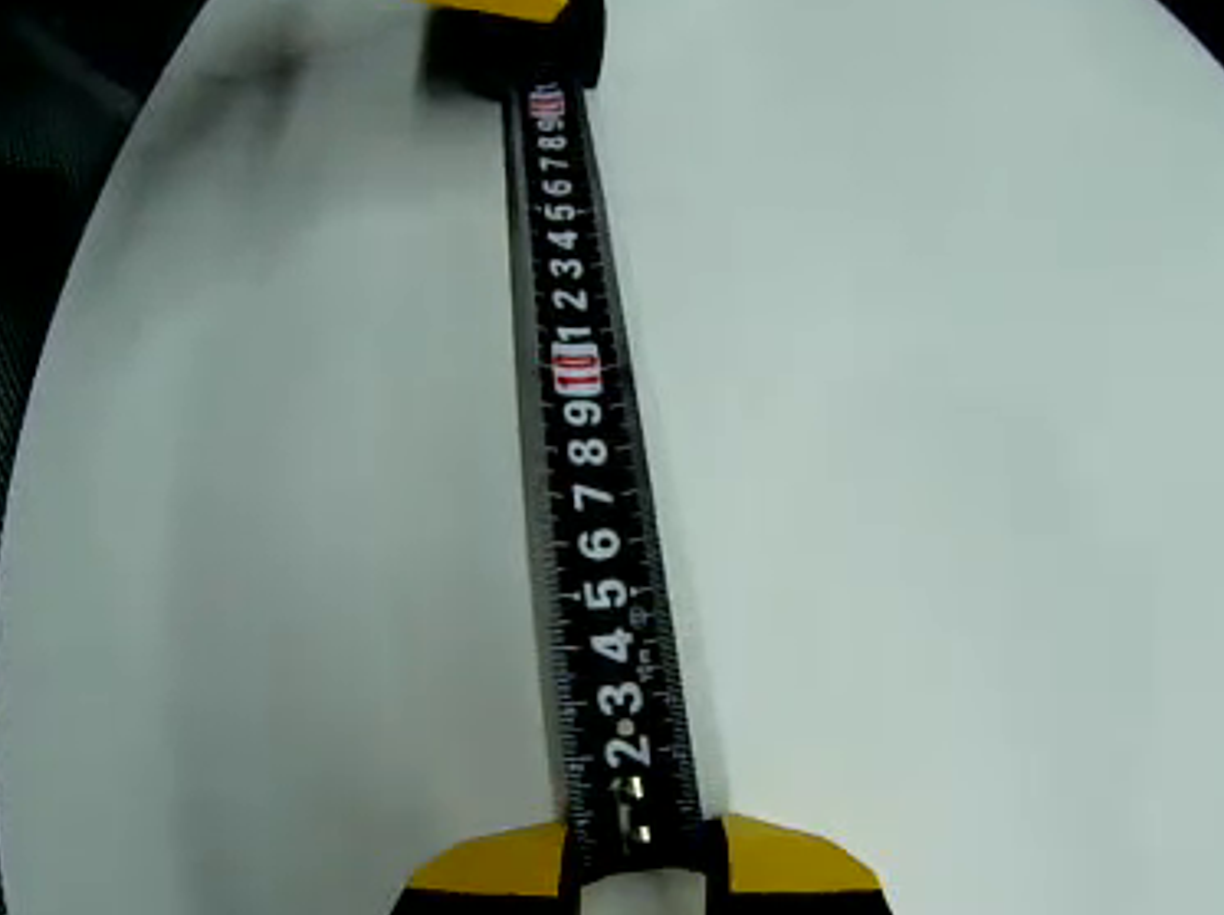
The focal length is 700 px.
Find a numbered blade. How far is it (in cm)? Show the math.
Position in the image: (589, 464)
Endpoints: (533, 487), (643, 470)
Span in pixels = √((643 - 533)² + (487 - 470)²) = 111 px
Real span ≈ 2.1 cm
Distance from the camera = focal length × real span / span in pixels = 700 × 2.1 / 111 = 13.2 cm
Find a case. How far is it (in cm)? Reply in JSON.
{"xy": [546, 54], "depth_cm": 19.3}
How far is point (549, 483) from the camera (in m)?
0.131
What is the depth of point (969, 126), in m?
0.198
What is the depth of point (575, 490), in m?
0.131
